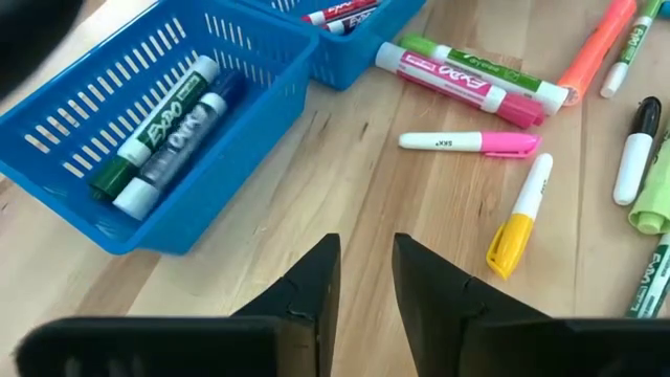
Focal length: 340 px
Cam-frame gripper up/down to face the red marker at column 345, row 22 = Up.
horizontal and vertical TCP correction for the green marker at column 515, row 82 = Right by 4 inches, up by 2 inches.
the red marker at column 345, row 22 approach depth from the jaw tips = 8 inches.
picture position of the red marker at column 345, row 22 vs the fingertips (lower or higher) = Higher.
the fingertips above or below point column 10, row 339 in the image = Above.
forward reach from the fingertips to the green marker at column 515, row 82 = 6 inches.
